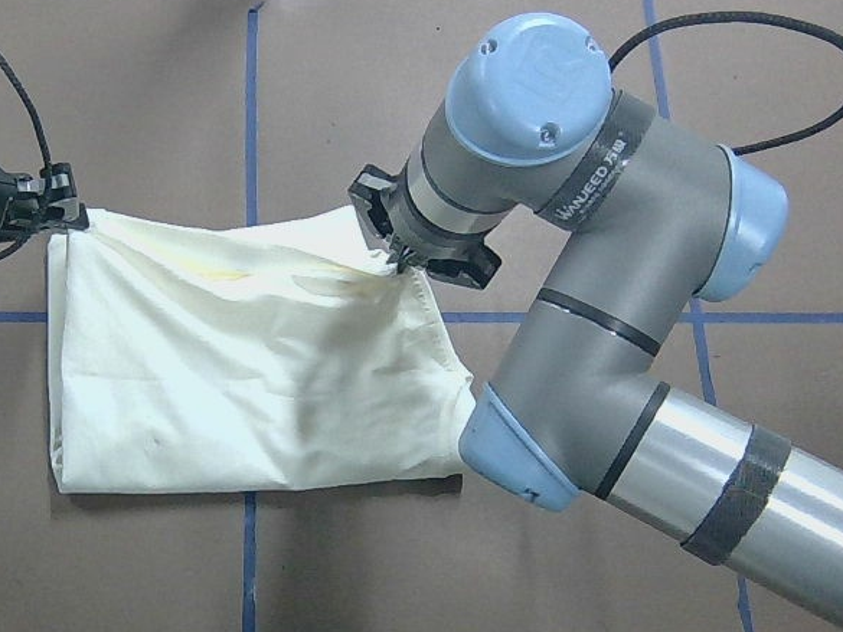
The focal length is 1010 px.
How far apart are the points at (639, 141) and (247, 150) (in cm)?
49.9
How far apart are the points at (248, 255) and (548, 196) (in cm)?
34.8
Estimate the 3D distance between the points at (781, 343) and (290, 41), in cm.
55.0
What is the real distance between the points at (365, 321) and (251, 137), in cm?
23.9
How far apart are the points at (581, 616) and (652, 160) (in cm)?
40.3
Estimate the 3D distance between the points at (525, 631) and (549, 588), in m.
0.043
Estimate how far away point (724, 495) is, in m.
0.526
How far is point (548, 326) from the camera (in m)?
0.561
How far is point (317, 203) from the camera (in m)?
0.944
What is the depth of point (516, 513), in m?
0.838
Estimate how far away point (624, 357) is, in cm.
55.1
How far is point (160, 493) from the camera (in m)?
0.831
